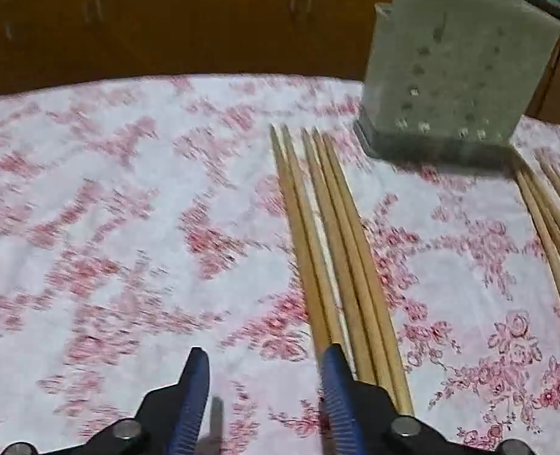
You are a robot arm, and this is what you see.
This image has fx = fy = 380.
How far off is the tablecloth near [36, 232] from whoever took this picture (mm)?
202 millimetres

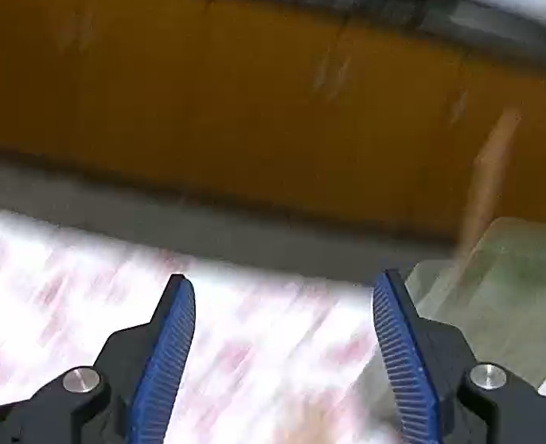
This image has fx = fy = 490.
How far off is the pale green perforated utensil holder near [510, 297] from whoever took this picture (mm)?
252 millimetres

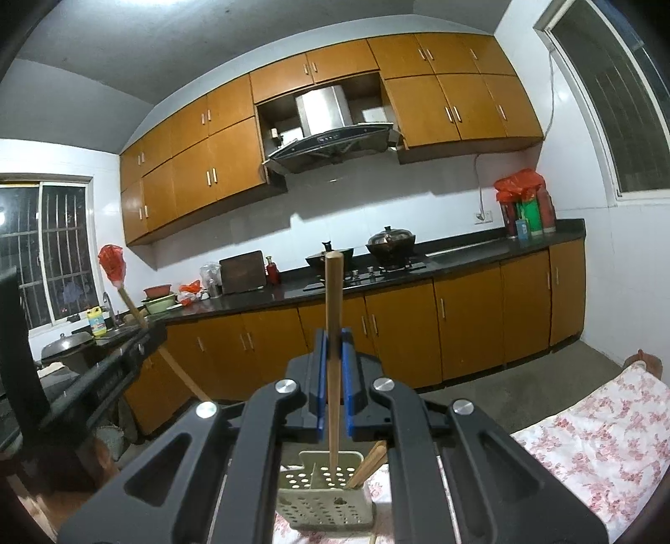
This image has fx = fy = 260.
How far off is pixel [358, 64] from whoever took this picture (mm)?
1360 millimetres

